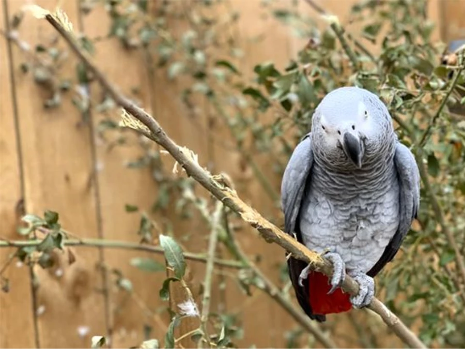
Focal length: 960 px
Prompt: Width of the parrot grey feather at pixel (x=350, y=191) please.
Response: roughly 0.130m

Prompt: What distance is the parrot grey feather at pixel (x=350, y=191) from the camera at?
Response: roughly 0.891m

